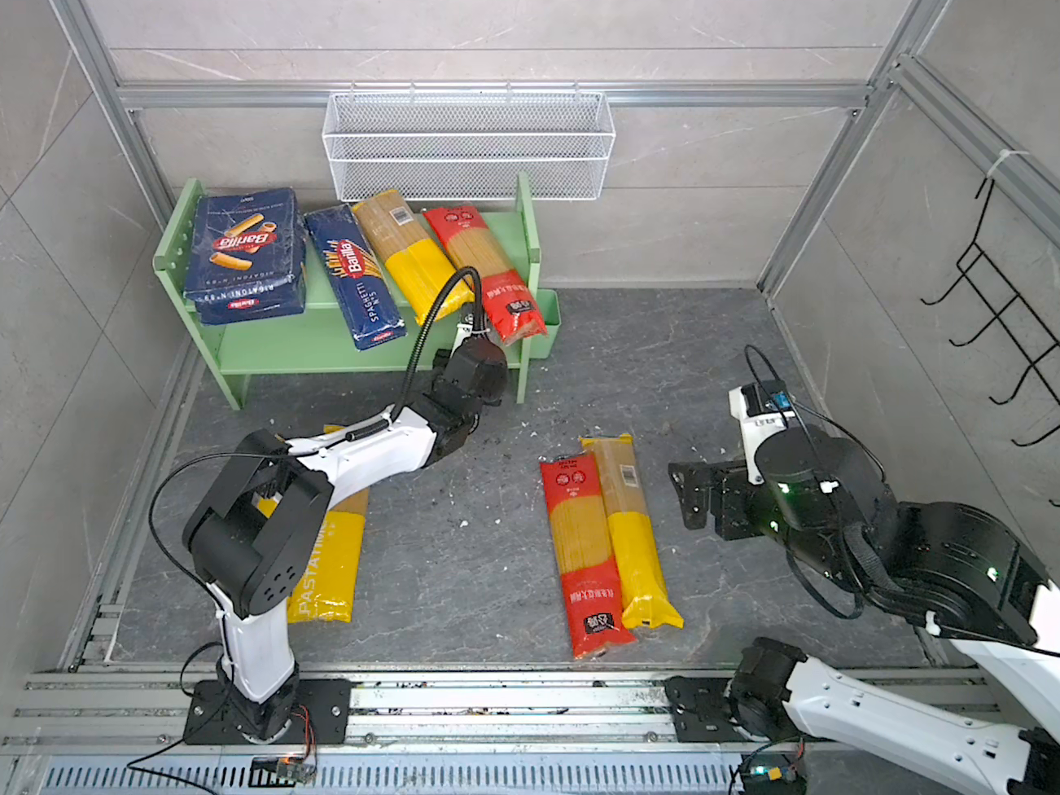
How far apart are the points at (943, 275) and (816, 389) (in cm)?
34.7
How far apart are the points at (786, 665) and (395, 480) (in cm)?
56.8
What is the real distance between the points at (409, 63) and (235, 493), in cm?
69.2
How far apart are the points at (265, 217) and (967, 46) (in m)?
0.985
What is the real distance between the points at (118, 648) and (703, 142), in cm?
118.2
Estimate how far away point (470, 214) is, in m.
0.921
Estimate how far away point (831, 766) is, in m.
0.717
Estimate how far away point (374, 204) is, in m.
0.922
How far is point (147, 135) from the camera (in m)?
1.002
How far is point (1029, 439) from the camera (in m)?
0.698
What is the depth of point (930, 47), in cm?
85.2
